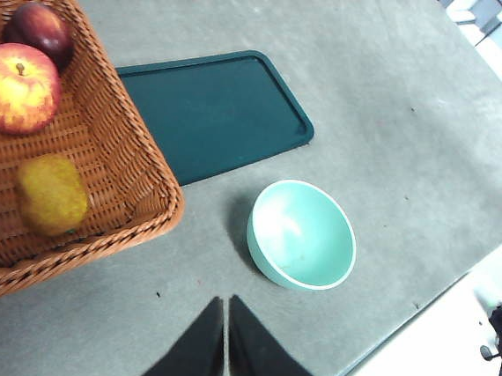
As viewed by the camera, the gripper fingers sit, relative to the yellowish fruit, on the right.
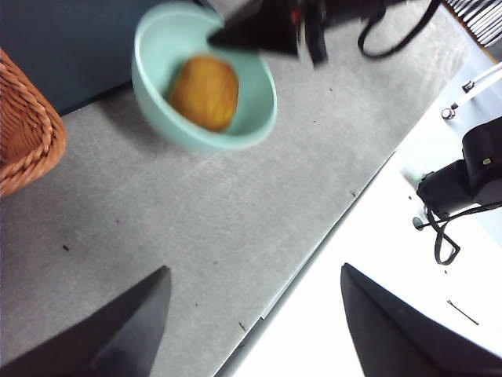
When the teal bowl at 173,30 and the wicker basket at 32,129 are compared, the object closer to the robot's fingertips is the wicker basket.
